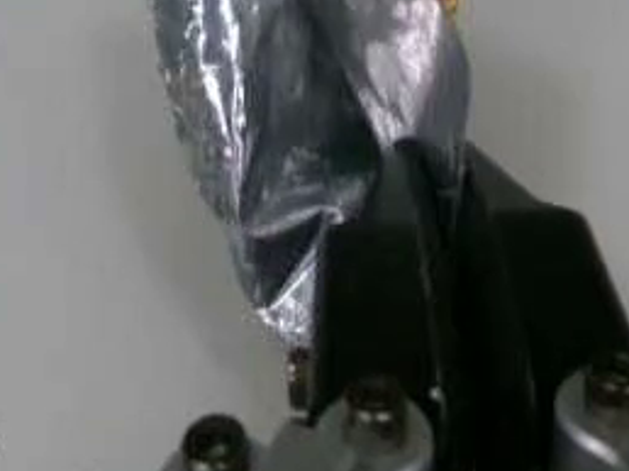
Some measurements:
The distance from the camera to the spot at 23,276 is 15.4 cm.
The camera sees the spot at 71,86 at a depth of 17.9 cm.
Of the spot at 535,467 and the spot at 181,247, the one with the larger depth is the spot at 181,247.
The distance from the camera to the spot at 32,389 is 14.1 cm.
